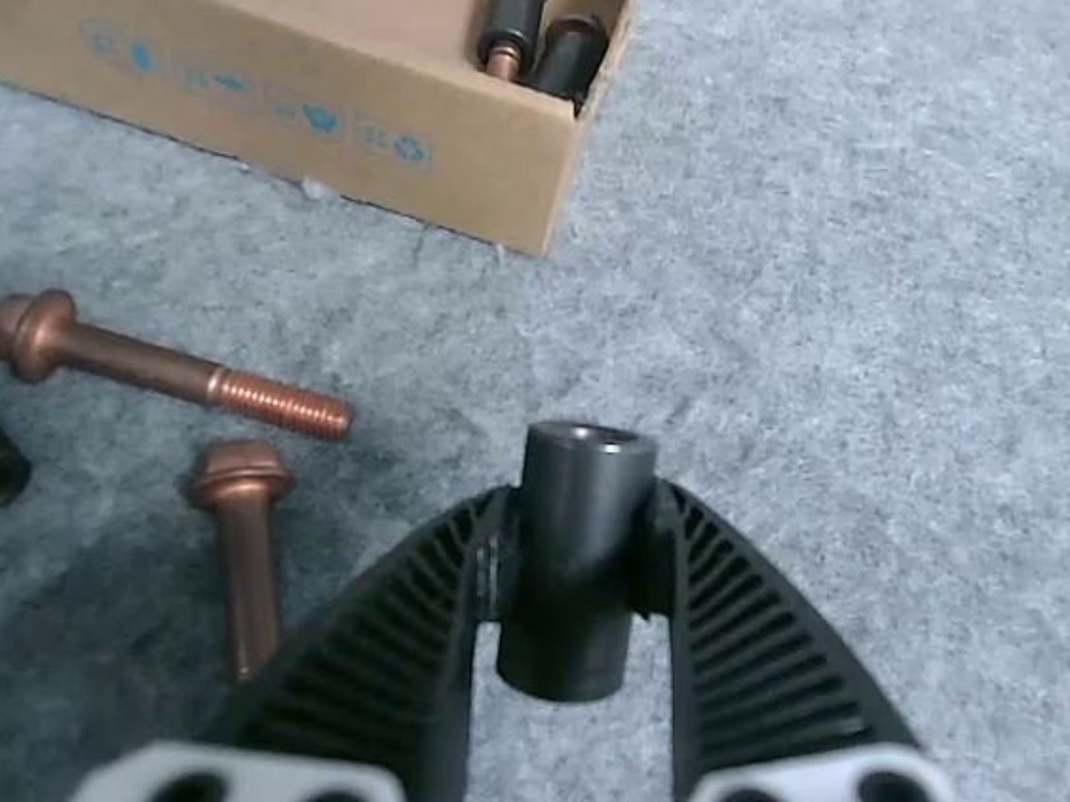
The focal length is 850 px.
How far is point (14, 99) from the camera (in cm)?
22.4
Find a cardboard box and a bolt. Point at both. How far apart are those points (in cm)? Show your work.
Cardboard box: at (287, 31), depth ~ 19.0 cm
Bolt: at (242, 479), depth ~ 17.1 cm
Difference across the image ~ 9.6 cm
Depth difference = 19.0 - 17.1 = 1.9 cm
Total distance = sqrt(difference across the image**2 + depth difference**2) = sqrt(9.6**2 + 1.9**2) = 9.8 cm
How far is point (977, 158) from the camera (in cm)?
30.2
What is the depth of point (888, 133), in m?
0.299
